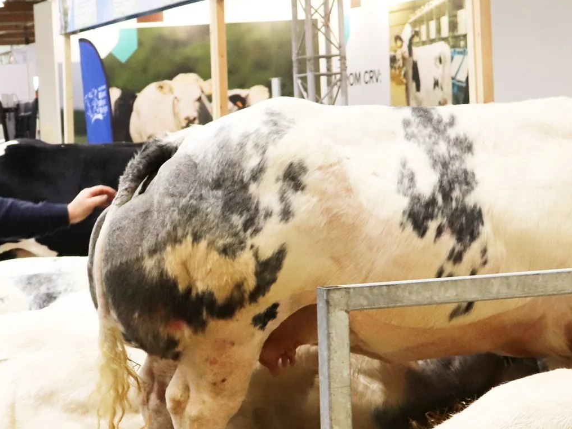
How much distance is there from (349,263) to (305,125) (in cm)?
37

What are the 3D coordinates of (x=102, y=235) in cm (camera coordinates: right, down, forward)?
(-48, 6, 326)

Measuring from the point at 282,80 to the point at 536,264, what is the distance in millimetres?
8466

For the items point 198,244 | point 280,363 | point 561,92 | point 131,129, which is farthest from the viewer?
point 131,129

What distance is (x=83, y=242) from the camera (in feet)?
21.3

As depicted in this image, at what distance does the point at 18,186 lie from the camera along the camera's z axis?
656cm

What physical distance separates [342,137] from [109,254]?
681 mm

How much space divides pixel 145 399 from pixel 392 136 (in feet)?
3.51

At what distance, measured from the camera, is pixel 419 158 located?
3.31 meters

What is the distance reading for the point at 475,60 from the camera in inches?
191

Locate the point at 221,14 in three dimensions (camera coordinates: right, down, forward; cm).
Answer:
(-36, -110, 681)

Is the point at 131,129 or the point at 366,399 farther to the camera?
the point at 131,129

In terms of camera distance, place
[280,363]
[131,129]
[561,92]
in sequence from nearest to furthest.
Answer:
[280,363], [561,92], [131,129]

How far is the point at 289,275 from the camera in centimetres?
316

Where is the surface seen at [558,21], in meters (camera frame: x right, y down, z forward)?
(1.59, -1.14, 7.54)

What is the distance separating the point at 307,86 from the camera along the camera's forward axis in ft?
35.1

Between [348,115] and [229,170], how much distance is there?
39 cm

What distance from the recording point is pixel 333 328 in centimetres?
252

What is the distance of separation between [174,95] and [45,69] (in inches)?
233

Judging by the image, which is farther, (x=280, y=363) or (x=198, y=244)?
(x=280, y=363)

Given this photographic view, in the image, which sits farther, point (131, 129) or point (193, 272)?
point (131, 129)

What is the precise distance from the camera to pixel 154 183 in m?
3.21

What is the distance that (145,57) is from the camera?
11.2 m
